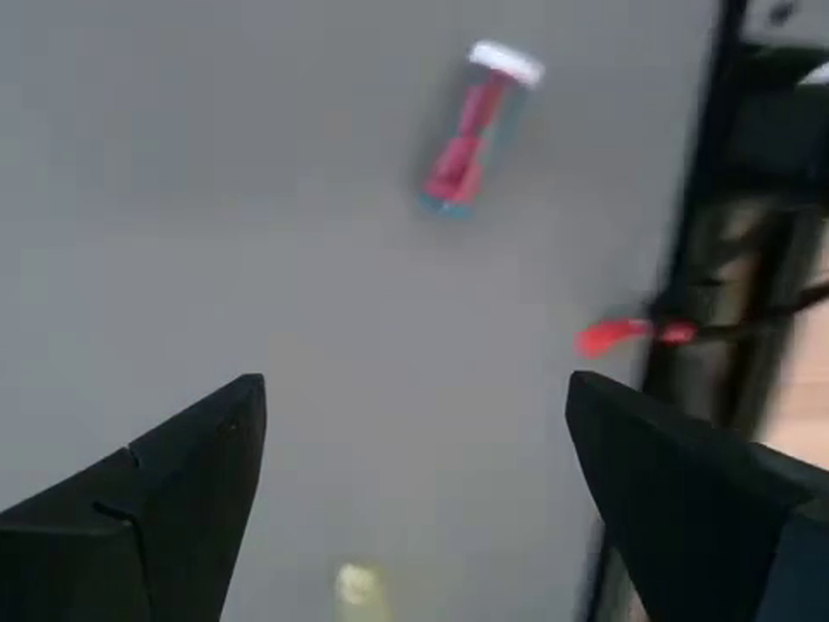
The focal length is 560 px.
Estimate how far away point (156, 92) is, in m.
0.198
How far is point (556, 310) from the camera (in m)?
0.263
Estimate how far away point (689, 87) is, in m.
0.233
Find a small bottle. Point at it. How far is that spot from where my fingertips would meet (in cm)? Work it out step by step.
Where the fingertips would meet: at (428, 404), depth ~ 10.9 cm
Small bottle: at (505, 71), depth ~ 21.6 cm
Ahead = object depth - fingertip depth = 21.6 - 10.9 = 10.7 cm
Right of the fingertips ~ 4.0 cm
Down from the fingertips ~ -11.0 cm
Total distance = sqrt(ahead**2 + right**2 + down**2) = sqrt(10.7**2 + 4.0**2 + (-11.0)**2) = 15.9 cm
